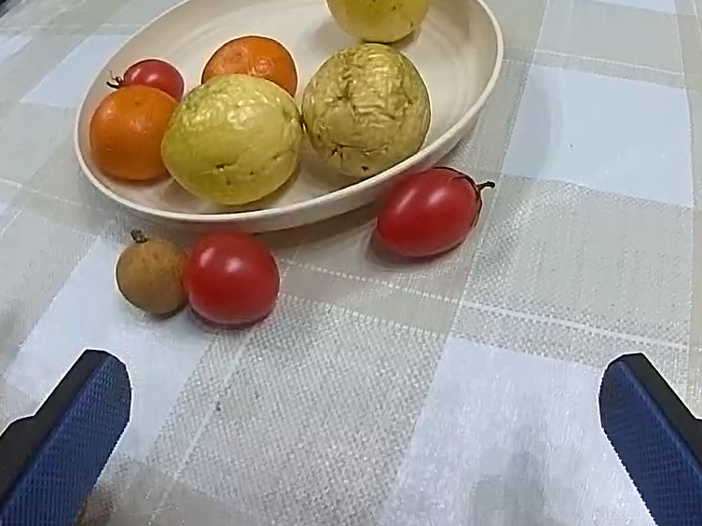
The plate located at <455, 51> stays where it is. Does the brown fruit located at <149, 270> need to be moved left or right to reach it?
right
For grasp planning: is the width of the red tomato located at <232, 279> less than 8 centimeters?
yep
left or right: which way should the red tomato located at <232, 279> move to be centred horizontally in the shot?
right
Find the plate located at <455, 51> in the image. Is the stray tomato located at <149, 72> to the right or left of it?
left
